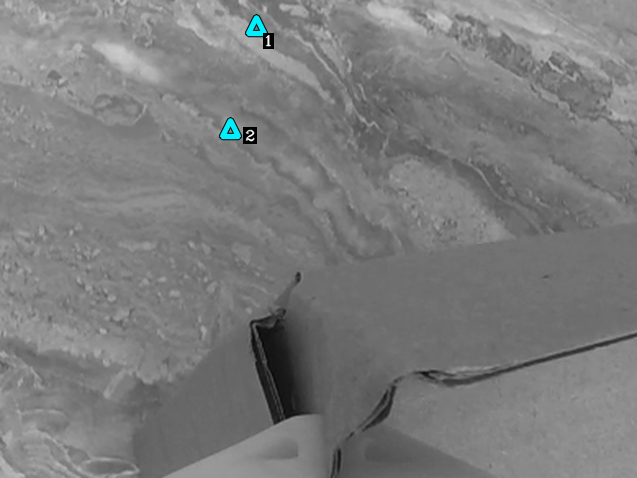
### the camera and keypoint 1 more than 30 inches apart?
nope

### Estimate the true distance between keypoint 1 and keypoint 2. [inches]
around 2.6 inches

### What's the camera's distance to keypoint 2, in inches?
around 11.8 inches

